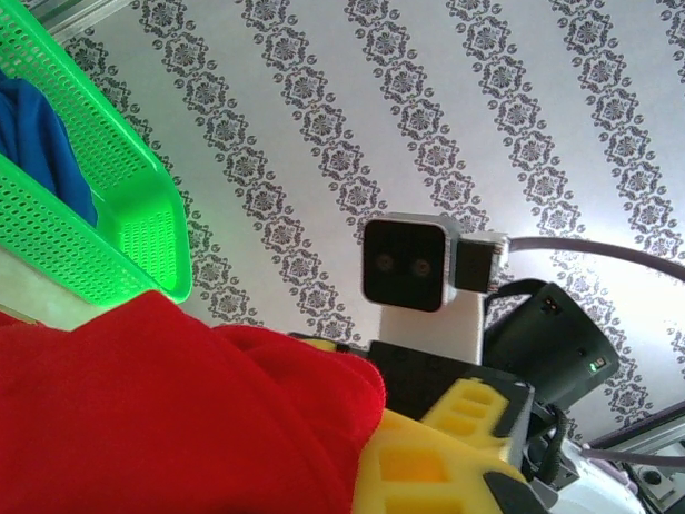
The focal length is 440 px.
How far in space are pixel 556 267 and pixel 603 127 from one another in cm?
22.4

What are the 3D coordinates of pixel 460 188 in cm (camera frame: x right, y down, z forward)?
(18.4, -10.6, 68.4)

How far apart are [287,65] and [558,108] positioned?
0.410 metres

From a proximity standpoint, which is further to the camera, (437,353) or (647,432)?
(647,432)

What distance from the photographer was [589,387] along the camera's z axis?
0.262 meters

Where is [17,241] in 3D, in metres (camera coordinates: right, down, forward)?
(-0.303, -0.014, 0.399)

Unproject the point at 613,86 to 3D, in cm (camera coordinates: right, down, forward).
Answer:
(40.3, -25.4, 65.4)

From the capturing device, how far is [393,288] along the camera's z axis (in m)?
0.206

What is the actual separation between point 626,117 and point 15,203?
78.6 centimetres

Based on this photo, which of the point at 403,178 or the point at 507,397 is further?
the point at 403,178

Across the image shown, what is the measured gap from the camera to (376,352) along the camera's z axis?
0.206 metres

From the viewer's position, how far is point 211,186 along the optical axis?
67.6cm

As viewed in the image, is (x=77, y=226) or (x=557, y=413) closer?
(x=557, y=413)

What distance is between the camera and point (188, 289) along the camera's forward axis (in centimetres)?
53.2

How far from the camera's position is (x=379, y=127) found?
0.662 metres

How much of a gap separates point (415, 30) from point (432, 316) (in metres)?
0.563

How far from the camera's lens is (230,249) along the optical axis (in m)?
0.697

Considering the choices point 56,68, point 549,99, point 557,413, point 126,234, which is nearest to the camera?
point 557,413

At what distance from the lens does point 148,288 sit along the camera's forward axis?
1.518 ft

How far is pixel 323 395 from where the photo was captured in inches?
2.81

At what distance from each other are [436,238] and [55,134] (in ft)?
1.403

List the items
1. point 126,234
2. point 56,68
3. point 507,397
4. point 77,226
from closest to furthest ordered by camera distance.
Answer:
1. point 507,397
2. point 77,226
3. point 56,68
4. point 126,234

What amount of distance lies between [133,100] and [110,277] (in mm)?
328
